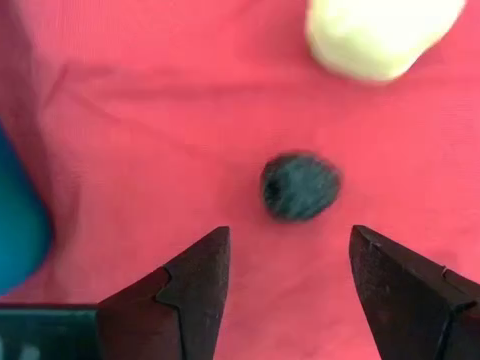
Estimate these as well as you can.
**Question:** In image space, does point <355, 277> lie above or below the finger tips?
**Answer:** below

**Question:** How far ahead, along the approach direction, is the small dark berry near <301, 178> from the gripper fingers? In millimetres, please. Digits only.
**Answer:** 6

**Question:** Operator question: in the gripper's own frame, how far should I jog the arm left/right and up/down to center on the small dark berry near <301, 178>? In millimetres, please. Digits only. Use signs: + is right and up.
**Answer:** [6, 20]

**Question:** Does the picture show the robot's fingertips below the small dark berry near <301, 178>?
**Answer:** yes

